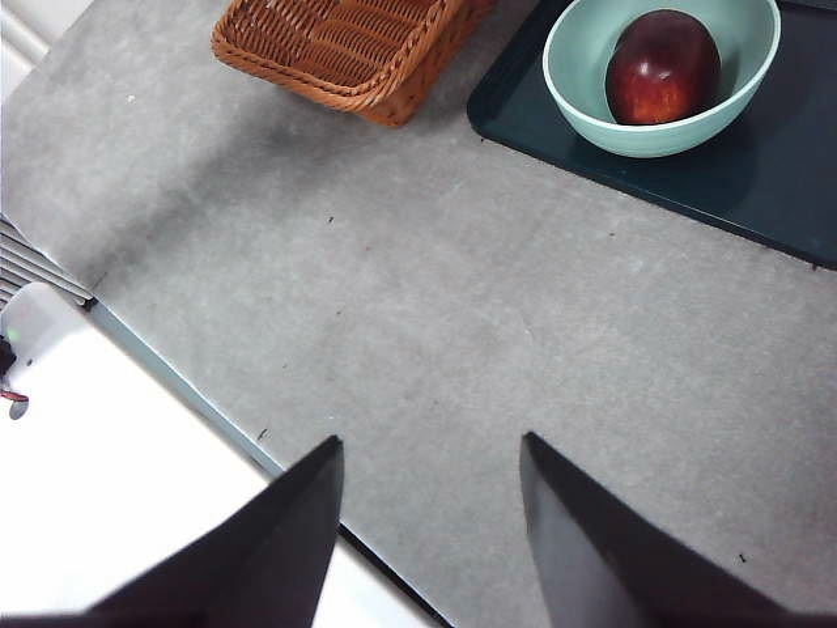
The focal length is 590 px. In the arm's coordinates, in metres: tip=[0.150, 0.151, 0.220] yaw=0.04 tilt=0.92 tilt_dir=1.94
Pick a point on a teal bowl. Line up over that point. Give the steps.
Teal bowl: at (746, 26)
Going straight down, the gripper lands at: (585, 551)
Offset right in the picture ≈ 0.124 m
Offset up in the picture ≈ 0.258 m
Picture right, in the arm's axes = (cos(yaw), sin(yaw)) = (cos(0.04), sin(0.04)) = (0.999, 0.040)
Picture up, in the arm's axes = (-sin(yaw), cos(yaw)) = (-0.040, 0.999)
Move = offset right × picture right + offset up × picture up = 0.124 × (0.999, 0.040) + 0.258 × (-0.040, 0.999) = (0.114, 0.263) m
Goal = tip + move = (0.150, 0.151) + (0.114, 0.263) = (0.264, 0.414) m
Length of the move = √(0.114² + 0.263²) = 0.287 m
Lined up to begin with (within 0.02 m)? 0.287 ≥ 0.02, so no
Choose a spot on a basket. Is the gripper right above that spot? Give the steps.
Basket: at (364, 58)
Going straight down, the gripper lands at: (585, 551)
Offset right in the picture ≈ -0.125 m
Offset up in the picture ≈ 0.362 m
Picture right, in the arm's axes = (cos(yaw), sin(yaw)) = (cos(0.04), sin(0.04)) = (0.999, 0.040)
Picture up, in the arm's axes = (-sin(yaw), cos(yaw)) = (-0.040, 0.999)
Move = offset right × picture right + offset up × picture up = -0.125 × (0.999, 0.040) + 0.362 × (-0.040, 0.999) = (-0.139, 0.357) m
Goal = tip + move = (0.150, 0.151) + (-0.139, 0.357) = (0.011, 0.508) m
Length of the move = √((-0.139)² + 0.357²) = 0.383 m
Lined up (within 0.02 m)? 0.383 ≥ 0.02, so no
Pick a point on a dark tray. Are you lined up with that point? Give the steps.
Dark tray: at (760, 182)
Going straight down, the gripper lands at: (585, 551)
Offset right in the picture ≈ 0.117 m
Offset up in the picture ≈ 0.184 m
Picture right, in the arm's axes = (cos(yaw), sin(yaw)) = (cos(0.04), sin(0.04)) = (0.999, 0.040)
Picture up, in the arm's axes = (-sin(yaw), cos(yaw)) = (-0.040, 0.999)
Move = offset right × picture right + offset up × picture up = 0.117 × (0.999, 0.040) + 0.184 × (-0.040, 0.999) = (0.110, 0.188) m
Goal = tip + move = (0.150, 0.151) + (0.110, 0.188) = (0.260, 0.339) m
Length of the move = √(0.110² + 0.188²) = 0.218 m
Lined up (within 0.02 m)? 0.218 ≥ 0.02, so no
